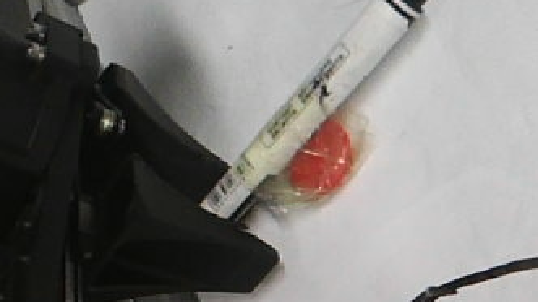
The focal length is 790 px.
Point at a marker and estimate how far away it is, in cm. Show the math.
Pixel: (391, 13)
Edge pixels: (299, 86), (332, 114)
Apparent size = sqrt((332 - 299)^2 + (114 - 86)^2) = 43 px
True size ≈ 1.4 cm
Distance from the camera = focal length * true size / apparent size = 790 * 1.4 / 43 = 25.7 cm
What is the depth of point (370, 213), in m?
0.271
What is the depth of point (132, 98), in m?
0.276
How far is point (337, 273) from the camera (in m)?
0.277
